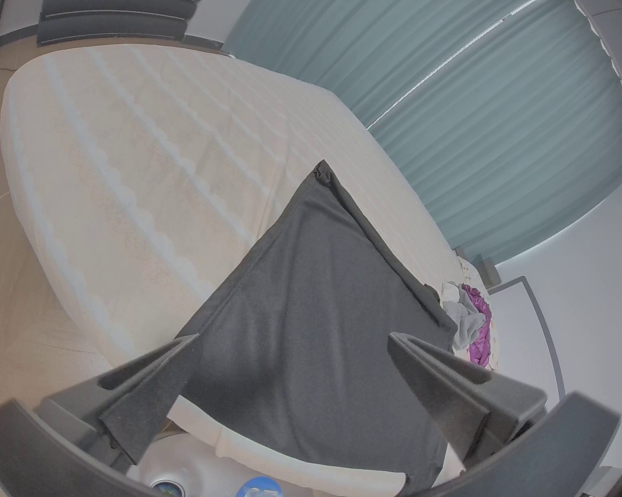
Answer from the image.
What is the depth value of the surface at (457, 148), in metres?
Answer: 1.226 metres
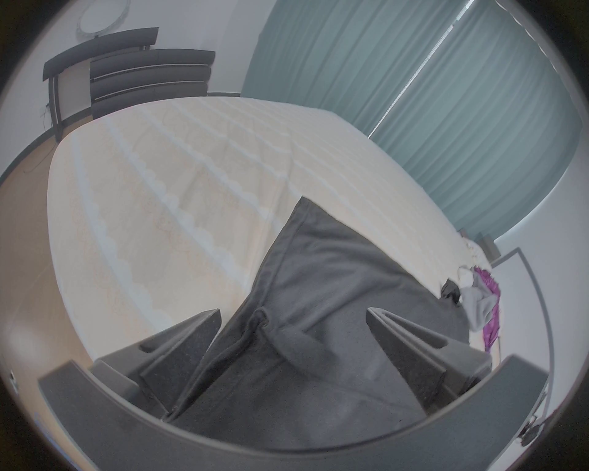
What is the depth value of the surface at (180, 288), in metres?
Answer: 0.112 metres
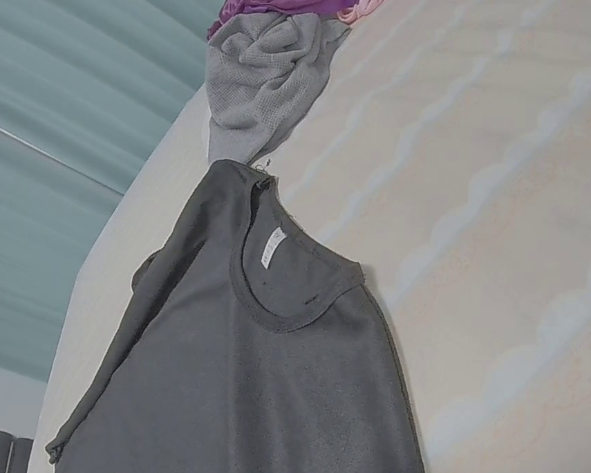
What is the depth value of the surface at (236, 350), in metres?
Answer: 0.243 metres
